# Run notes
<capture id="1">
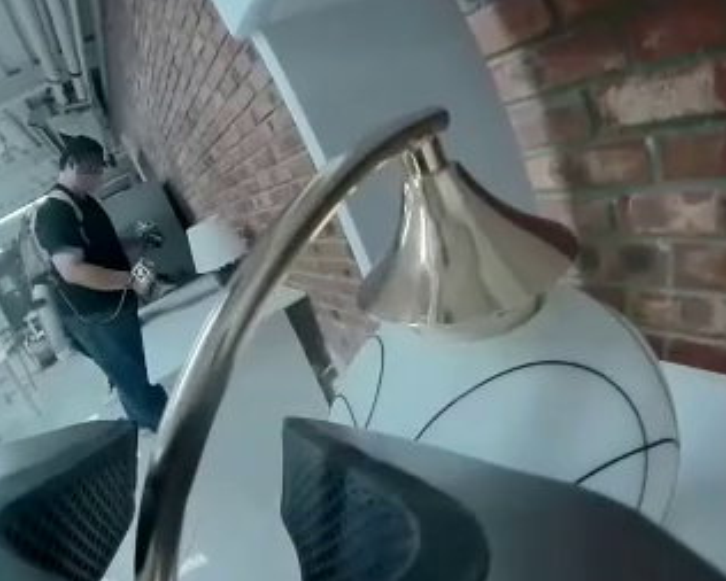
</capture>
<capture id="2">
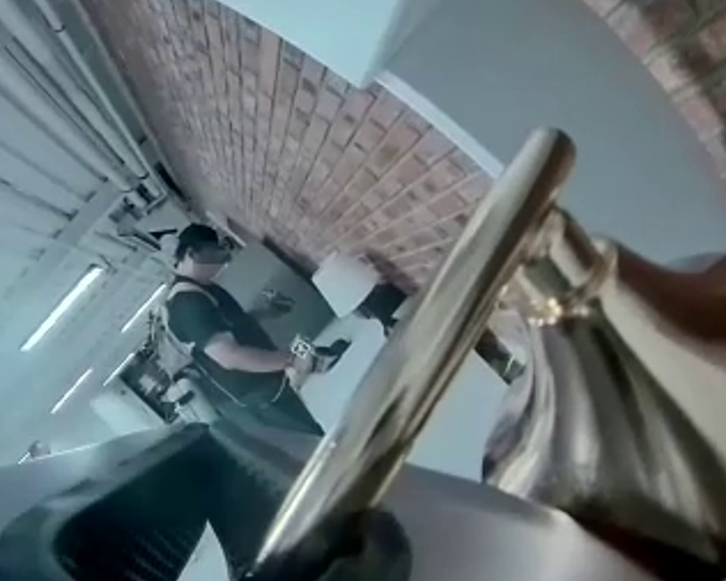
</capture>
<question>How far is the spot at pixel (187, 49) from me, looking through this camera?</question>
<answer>Around 82.6 cm.</answer>
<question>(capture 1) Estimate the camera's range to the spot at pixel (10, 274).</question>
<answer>That's 229.1 cm.</answer>
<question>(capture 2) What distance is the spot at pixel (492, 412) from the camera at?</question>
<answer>About 127.0 cm.</answer>
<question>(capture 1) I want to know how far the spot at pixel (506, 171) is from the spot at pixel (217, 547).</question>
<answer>approx 156.3 cm</answer>
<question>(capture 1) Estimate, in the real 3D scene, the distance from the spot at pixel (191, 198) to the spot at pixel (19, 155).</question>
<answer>The distance is about 244.8 cm.</answer>
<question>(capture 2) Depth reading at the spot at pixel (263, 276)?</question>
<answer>The spot at pixel (263, 276) sits about 241.6 cm away.</answer>
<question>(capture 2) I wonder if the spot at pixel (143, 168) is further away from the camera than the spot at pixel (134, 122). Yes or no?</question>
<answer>yes</answer>
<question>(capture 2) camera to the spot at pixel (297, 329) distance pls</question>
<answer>The spot at pixel (297, 329) sits about 243.0 cm away.</answer>
